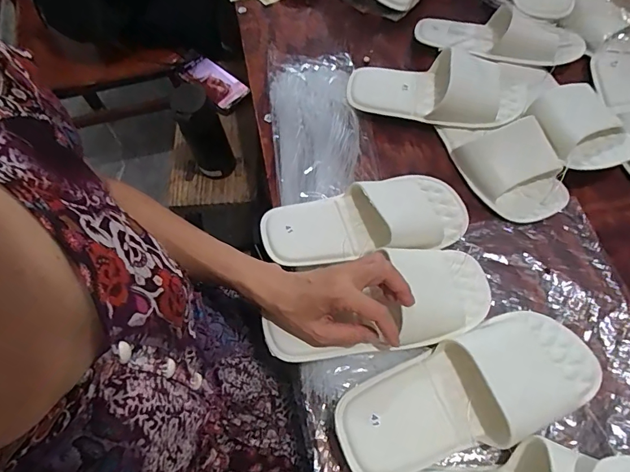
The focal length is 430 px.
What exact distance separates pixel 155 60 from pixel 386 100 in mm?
721

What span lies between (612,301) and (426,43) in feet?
1.431

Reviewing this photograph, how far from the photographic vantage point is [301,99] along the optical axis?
1.980ft

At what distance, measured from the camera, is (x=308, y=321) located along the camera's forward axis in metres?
0.411

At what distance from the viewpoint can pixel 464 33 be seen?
669mm

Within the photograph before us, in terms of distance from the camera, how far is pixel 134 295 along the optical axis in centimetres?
27.1

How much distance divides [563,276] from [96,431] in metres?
0.485

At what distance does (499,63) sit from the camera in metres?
0.635

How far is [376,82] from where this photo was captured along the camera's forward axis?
2.007 ft

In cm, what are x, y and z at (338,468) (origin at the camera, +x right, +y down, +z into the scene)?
(2.4, 23.4, 43.4)

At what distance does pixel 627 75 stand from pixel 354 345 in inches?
21.99

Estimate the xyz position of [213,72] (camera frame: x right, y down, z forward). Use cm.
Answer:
(-21.4, -34.6, 91.5)

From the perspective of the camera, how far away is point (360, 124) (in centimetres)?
60.6

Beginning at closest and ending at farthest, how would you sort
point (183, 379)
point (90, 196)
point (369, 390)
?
point (90, 196) → point (183, 379) → point (369, 390)

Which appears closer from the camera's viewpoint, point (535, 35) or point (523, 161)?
point (523, 161)

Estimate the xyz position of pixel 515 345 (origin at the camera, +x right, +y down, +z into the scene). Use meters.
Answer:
(0.207, 0.113, 0.447)

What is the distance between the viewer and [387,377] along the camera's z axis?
17.22 inches

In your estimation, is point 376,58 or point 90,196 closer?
point 90,196

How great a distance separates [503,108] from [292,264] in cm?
36.0

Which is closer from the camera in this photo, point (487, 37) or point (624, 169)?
point (624, 169)

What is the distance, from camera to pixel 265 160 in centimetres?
59.4

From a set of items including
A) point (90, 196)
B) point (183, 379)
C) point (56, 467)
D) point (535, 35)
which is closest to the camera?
point (56, 467)

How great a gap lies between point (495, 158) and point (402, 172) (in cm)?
11.5
